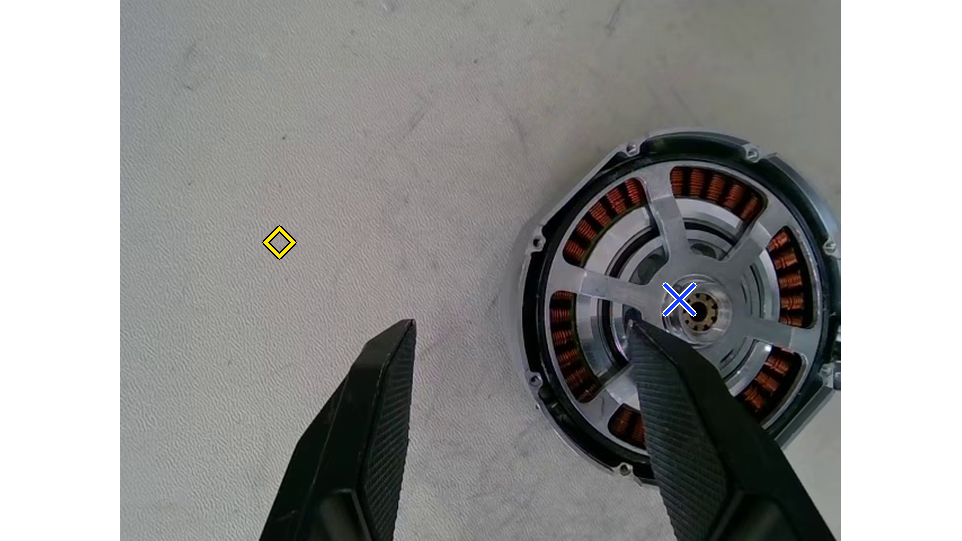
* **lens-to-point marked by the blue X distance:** 0.12 metres.
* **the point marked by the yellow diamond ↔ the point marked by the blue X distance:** 0.11 metres.
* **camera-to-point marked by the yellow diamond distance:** 0.13 metres.
